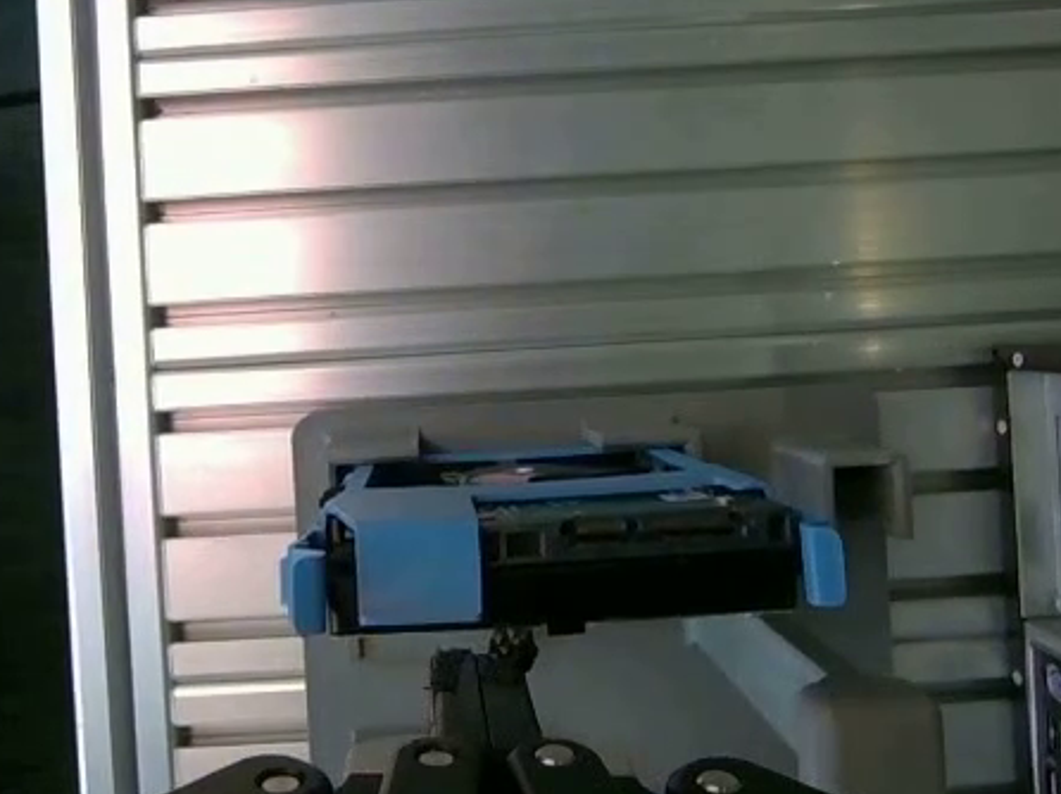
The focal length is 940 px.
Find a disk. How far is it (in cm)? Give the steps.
Location: (553, 536)
Edges: (284, 554), (832, 525)
Span in the image = √((832 − 284)² + (554 − 525)²) = 549 px
Actual span ≈ 11.4 cm
Distance from the camera = focal length × actual span ÷ span in the image = 940 × 11.4 ÷ 549 = 19.5 cm
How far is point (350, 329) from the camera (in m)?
0.356
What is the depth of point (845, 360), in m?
0.355
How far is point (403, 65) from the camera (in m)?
0.357
